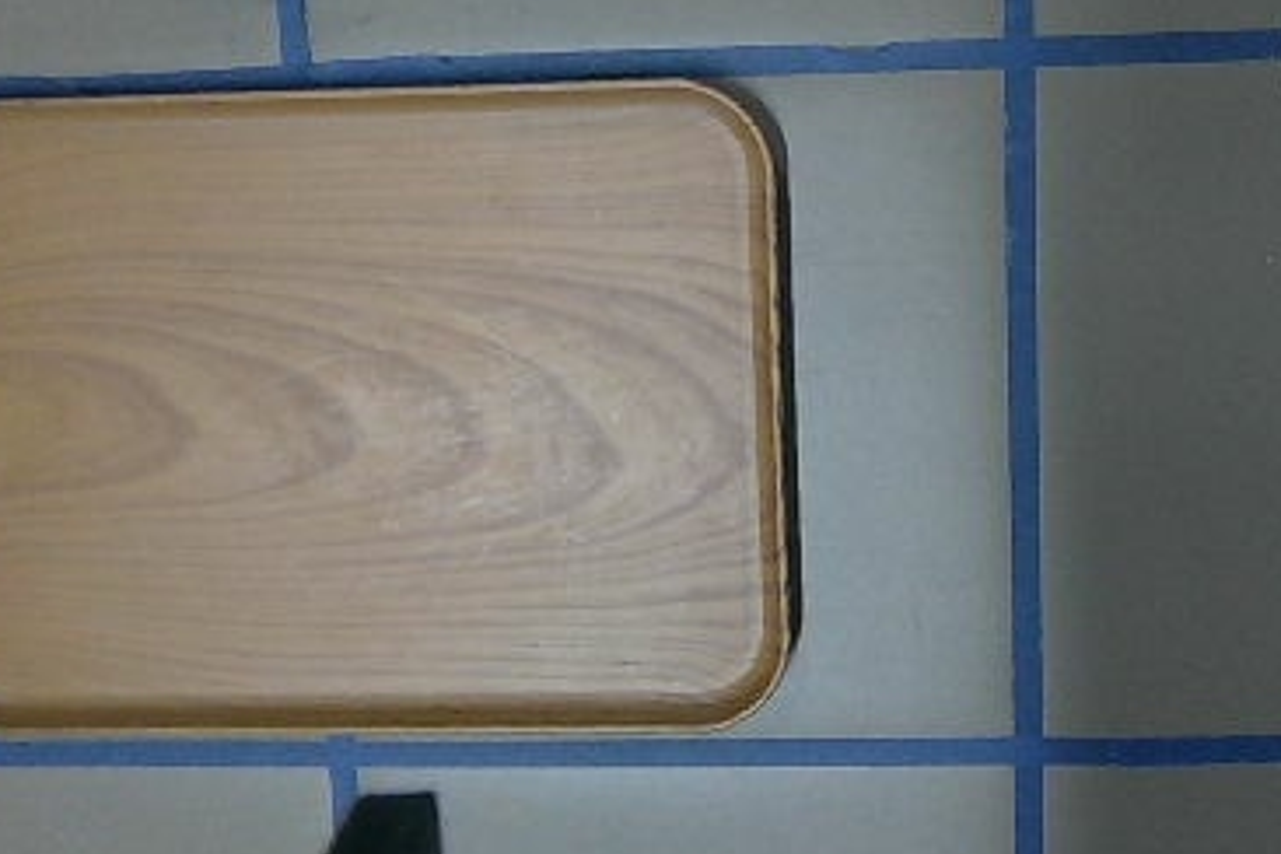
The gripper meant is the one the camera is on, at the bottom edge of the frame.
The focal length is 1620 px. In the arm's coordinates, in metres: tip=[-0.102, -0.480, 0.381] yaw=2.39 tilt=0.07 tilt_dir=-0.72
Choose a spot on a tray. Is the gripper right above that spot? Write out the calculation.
Tray: pixel (327, 411)
Where the gripper would land: (918, 291)
Gap right in the image ≈ -0.203 m
Gap up in the image ≈ -0.042 m
Image right, in the arm's axes = (cos(yaw), sin(yaw)) = (cos(2.39), sin(2.39)) = (-0.731, 0.683)
Image up, in the arm's axes = (-sin(yaw), cos(yaw)) = (-0.683, -0.731)
Move = gap right · image right + gap up · image up = -0.203 · (-0.731, 0.683) + (-0.042) · (-0.683, -0.731) = (0.177, -0.108) m
Goal = tip + move = (-0.102, -0.480) + (0.177, -0.108) = (0.075, -0.588) m
Distance to move = √(0.177² + (-0.108)²) = 0.207 m
Lined up (within 0.02 m)? 0.207 ≥ 0.02, so no
